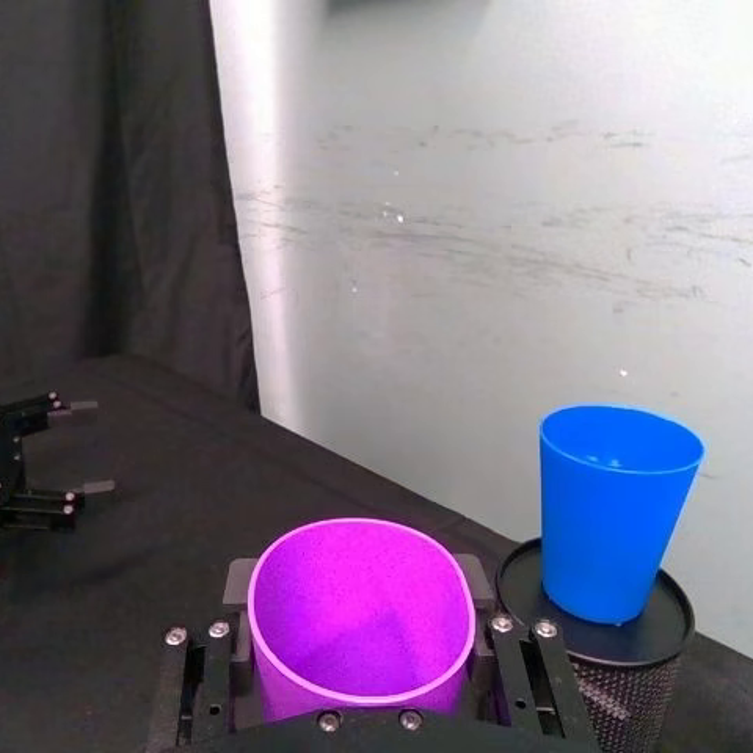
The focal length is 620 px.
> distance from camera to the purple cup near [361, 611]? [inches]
Approximately 6.6 inches.
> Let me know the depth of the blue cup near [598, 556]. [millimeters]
253 millimeters.
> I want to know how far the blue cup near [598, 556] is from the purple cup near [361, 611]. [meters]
Approximately 0.135 meters.
